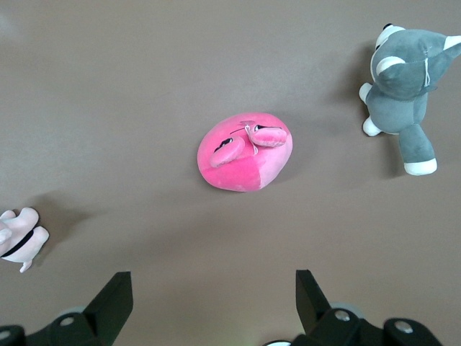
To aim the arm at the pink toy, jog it 35 millimetres right and 56 millimetres up.
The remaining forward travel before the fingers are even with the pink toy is 305 millimetres.
